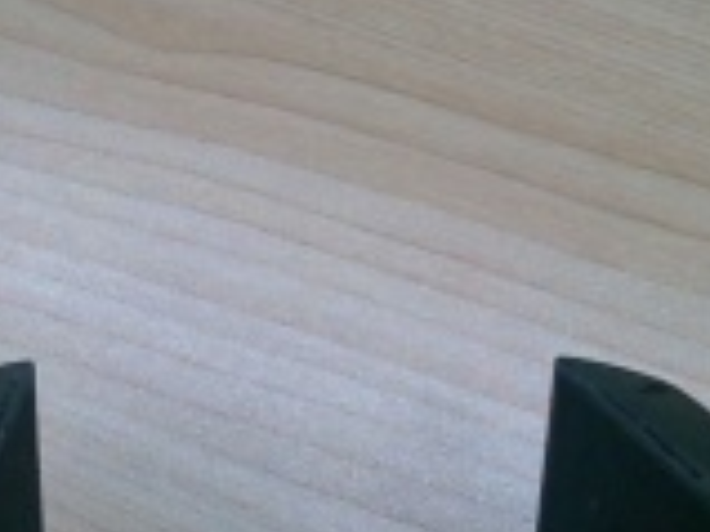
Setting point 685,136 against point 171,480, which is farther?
point 685,136

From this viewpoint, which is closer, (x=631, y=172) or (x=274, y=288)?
(x=274, y=288)

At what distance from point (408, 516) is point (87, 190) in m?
0.075

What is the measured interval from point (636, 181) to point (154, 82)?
0.084m

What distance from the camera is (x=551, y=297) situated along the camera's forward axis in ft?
0.507

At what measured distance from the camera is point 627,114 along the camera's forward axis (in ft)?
0.588

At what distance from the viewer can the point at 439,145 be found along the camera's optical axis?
171 millimetres

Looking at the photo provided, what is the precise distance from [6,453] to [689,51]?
0.151 metres

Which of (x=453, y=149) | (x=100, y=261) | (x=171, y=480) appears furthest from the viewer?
(x=453, y=149)

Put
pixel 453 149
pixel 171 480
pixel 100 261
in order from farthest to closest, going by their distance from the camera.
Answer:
pixel 453 149 > pixel 100 261 > pixel 171 480

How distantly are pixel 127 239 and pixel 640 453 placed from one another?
94 mm

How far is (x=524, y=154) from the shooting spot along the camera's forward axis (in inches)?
6.76

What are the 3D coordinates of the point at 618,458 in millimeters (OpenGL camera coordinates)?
(23, -17, -88)

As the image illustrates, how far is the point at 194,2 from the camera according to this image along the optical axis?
18.8 centimetres

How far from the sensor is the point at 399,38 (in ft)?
0.611

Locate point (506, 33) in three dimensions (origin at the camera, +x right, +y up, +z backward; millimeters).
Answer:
(27, 42, -189)

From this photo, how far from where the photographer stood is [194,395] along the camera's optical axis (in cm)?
13.8

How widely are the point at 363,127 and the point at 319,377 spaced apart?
0.165 ft

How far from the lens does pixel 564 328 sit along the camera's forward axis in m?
0.151

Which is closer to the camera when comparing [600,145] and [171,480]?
[171,480]

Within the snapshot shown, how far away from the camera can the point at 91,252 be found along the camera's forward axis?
15.1 centimetres

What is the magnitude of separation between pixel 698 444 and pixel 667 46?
0.122 metres

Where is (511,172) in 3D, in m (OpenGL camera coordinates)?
(0.025, 0.015, -0.169)
